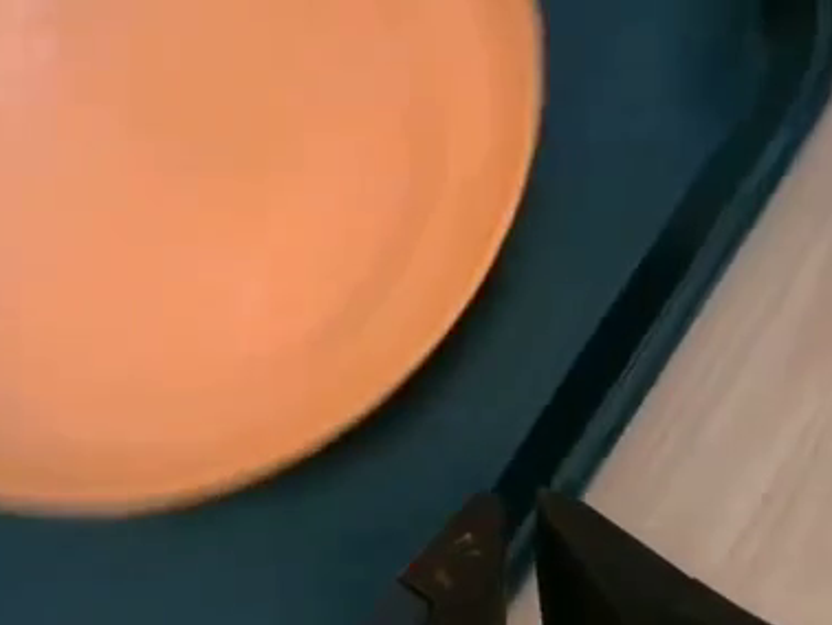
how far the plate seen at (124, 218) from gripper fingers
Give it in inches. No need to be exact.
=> 8 inches
